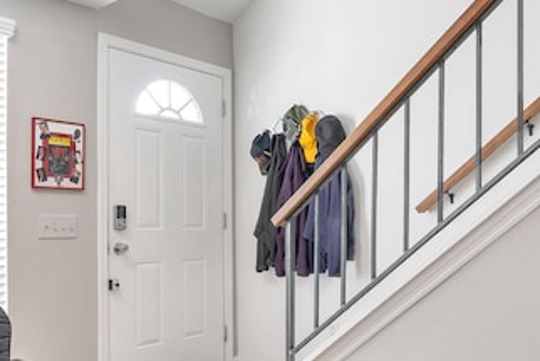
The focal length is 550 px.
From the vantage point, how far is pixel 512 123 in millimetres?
2437

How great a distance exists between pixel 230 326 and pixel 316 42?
195cm

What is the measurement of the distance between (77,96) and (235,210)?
1.29 meters

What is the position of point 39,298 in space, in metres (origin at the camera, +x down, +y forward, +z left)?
(0.62, 2.86, 1.21)

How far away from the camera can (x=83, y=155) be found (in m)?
3.10

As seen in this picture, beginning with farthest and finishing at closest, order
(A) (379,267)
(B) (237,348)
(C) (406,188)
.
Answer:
(B) (237,348) > (A) (379,267) > (C) (406,188)

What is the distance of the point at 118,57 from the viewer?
10.9 ft

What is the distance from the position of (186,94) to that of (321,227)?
128 cm

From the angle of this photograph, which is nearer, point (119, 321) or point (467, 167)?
point (467, 167)

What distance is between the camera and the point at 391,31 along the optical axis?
10.1 feet

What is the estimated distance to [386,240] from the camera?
9.81ft

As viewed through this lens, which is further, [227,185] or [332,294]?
[227,185]

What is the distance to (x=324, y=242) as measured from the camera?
3.14 metres

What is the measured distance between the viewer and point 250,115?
151 inches

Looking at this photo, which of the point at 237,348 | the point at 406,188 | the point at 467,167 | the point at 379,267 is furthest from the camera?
the point at 237,348

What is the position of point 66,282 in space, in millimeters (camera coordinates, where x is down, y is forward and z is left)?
(561, 2972, 1105)

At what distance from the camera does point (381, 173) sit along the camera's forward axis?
305cm

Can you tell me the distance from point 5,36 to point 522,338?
271 cm

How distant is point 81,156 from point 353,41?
5.47 feet

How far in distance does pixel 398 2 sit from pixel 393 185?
0.98 m

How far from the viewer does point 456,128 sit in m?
2.76

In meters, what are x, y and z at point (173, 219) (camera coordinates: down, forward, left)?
(0.25, 3.51, 0.61)

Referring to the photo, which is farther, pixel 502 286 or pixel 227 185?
pixel 227 185
